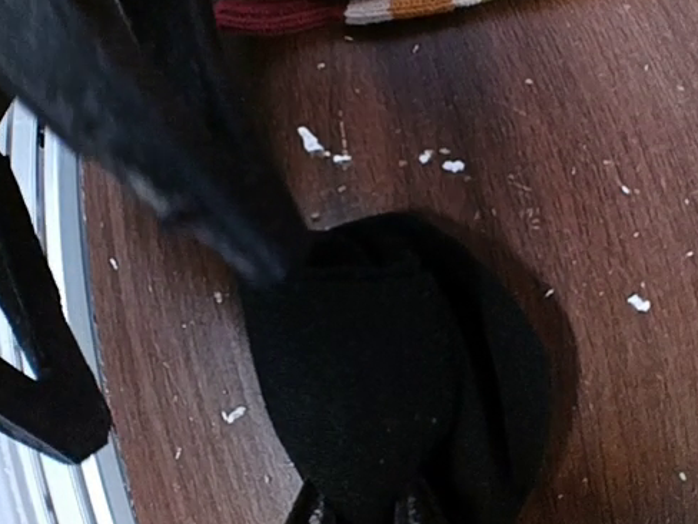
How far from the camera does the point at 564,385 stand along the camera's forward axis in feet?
0.30

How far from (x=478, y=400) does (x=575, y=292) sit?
0.102ft

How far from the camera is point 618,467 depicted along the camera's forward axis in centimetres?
8.6

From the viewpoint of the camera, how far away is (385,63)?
4.45 inches

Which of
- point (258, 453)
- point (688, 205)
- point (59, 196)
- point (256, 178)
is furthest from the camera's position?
point (59, 196)

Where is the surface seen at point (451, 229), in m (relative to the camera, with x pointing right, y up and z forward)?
(0.022, 0.007, 0.104)

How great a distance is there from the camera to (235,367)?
0.12m

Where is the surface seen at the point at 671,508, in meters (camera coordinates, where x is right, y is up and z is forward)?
(0.069, -0.055, 0.080)

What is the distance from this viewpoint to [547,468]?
0.09m

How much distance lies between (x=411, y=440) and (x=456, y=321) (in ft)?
0.08

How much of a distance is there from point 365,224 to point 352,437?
48mm

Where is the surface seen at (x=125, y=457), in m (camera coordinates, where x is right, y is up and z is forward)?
(-0.073, -0.065, 0.140)

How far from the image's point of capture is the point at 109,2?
0.135 ft

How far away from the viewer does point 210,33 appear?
0.221 feet

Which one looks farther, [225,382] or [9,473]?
[9,473]

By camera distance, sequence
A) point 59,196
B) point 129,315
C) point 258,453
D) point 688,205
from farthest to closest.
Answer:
point 59,196 > point 129,315 > point 258,453 > point 688,205

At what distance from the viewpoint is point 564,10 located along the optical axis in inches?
3.78

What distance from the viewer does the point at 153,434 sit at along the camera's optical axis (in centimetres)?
13.5

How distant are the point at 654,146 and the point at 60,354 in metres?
0.13

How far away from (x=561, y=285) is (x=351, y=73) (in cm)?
7.2

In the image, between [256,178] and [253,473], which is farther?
[253,473]

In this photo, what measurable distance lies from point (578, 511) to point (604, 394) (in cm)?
2.7

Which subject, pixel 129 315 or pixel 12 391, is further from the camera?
pixel 129 315
